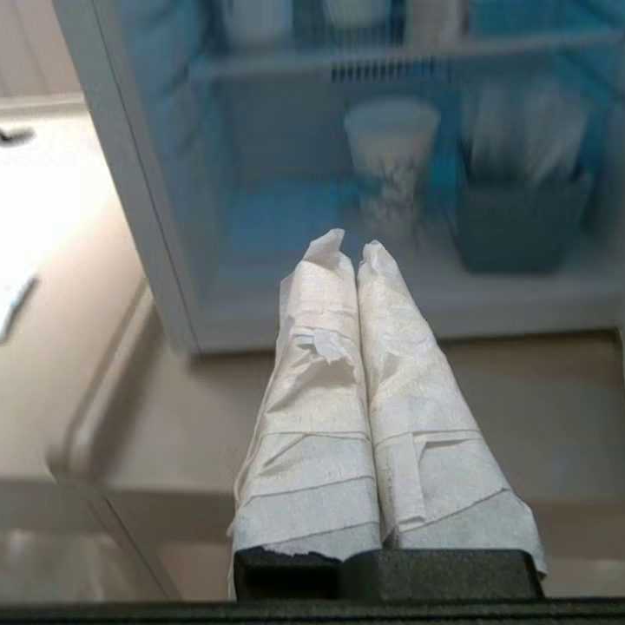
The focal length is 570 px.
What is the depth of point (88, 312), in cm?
53.6
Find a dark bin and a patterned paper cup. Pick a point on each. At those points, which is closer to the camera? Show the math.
Dark bin: at (518, 222), depth ≈ 39.3 cm
Patterned paper cup: at (389, 154), depth ≈ 43.7 cm
Depths: 39.3 < 43.7
Closer to the camera: dark bin
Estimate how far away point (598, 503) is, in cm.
35.2
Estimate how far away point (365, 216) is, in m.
0.494
